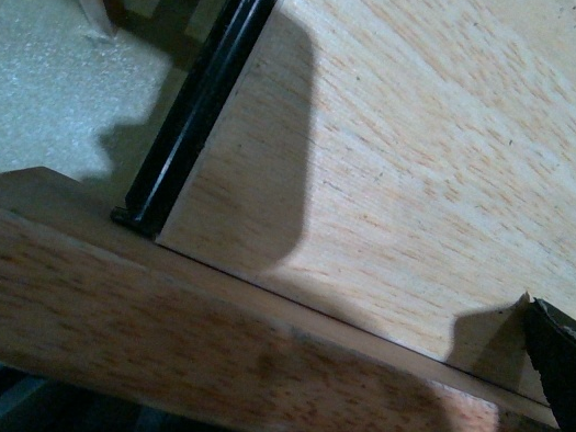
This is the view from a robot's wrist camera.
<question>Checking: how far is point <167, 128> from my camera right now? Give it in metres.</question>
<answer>0.074</answer>
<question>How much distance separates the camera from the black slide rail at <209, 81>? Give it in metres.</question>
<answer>0.073</answer>
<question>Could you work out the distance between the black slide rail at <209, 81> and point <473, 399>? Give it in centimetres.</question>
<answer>7.3</answer>
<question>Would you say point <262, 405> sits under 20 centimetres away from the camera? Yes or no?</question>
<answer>yes</answer>
